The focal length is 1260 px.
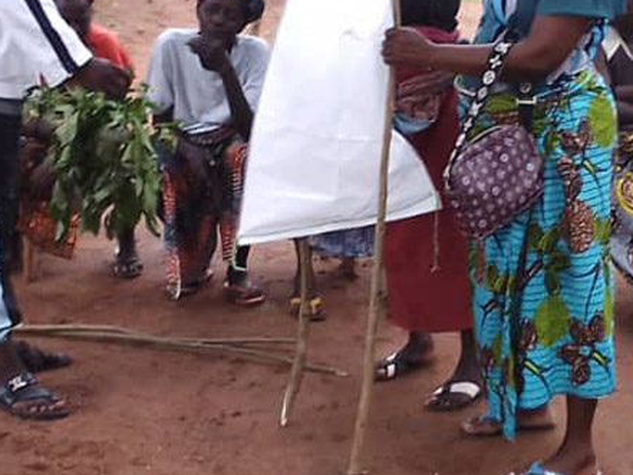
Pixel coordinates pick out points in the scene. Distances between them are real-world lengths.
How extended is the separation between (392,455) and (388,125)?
950 mm

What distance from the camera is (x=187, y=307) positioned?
4.71 metres

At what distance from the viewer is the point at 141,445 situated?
3.55 metres

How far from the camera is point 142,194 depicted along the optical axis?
12.9ft

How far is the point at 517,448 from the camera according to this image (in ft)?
11.5

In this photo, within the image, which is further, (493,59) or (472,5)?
(472,5)

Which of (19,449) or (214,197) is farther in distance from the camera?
(214,197)

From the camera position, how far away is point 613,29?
454 centimetres

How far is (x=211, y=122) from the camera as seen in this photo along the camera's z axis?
4681 mm

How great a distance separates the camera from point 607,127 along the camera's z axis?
10.1 feet

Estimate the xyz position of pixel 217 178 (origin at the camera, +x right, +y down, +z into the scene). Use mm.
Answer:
(-358, -216, 4683)

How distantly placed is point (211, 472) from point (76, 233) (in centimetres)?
158

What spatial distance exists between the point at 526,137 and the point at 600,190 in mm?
237

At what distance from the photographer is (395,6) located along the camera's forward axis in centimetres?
312

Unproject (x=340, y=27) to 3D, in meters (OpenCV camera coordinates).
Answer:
(0.06, -0.54, 3.25)

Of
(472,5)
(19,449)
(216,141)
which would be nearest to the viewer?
(19,449)

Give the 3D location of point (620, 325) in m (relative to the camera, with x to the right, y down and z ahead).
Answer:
(1.11, 0.32, 4.52)

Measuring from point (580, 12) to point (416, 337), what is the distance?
1.55 m

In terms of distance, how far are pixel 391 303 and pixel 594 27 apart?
1.13 m

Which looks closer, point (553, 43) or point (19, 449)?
point (553, 43)

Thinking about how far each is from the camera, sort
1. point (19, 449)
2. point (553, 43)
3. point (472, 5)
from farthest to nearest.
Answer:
point (472, 5)
point (19, 449)
point (553, 43)

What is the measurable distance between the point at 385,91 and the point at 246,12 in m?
1.27

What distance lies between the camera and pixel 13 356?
381 cm
